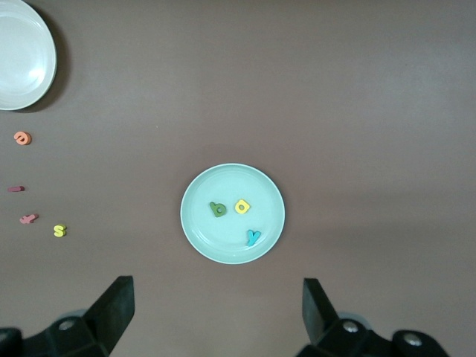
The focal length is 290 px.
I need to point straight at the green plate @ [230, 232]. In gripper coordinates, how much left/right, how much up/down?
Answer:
left: 0.3 centimetres and down: 9.2 centimetres
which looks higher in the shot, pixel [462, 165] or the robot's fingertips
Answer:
pixel [462, 165]
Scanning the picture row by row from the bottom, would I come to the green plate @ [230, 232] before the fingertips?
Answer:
no
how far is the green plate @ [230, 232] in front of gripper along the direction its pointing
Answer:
approx. 40.2 centimetres
